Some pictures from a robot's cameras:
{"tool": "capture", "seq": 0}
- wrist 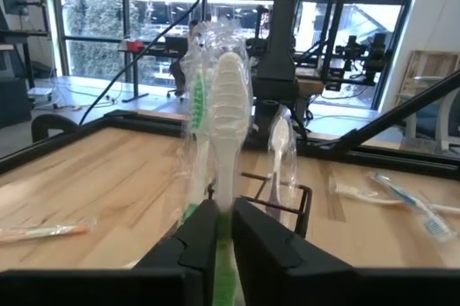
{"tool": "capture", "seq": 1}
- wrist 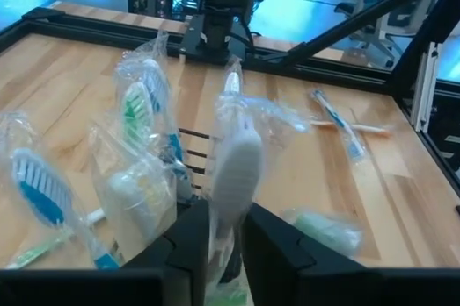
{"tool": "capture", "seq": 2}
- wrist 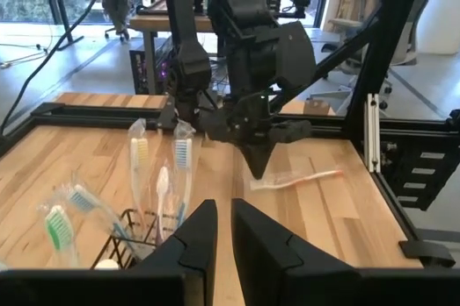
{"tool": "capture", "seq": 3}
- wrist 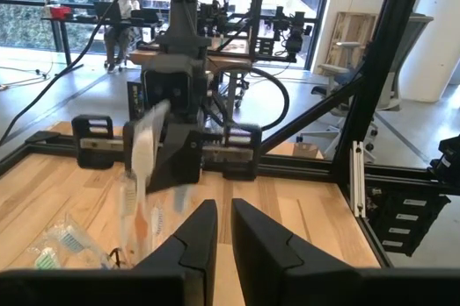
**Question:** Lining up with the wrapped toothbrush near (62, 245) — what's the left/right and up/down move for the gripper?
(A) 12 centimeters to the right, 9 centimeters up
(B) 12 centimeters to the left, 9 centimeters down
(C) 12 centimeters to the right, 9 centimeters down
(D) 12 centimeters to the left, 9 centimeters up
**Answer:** (B) 12 centimeters to the left, 9 centimeters down

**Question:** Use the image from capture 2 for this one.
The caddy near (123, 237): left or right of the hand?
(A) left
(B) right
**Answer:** (A) left

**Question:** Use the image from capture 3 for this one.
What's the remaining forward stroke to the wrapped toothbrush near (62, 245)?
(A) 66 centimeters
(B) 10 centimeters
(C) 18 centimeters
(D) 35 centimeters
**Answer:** (B) 10 centimeters

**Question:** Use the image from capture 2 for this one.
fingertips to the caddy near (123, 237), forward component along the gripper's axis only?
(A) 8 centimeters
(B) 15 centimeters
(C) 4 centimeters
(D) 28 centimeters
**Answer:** (B) 15 centimeters

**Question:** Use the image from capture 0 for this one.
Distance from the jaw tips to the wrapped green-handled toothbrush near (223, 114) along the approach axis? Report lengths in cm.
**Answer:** 1 centimeter

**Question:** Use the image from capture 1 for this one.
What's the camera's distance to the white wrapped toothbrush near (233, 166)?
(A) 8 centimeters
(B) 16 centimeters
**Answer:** (A) 8 centimeters

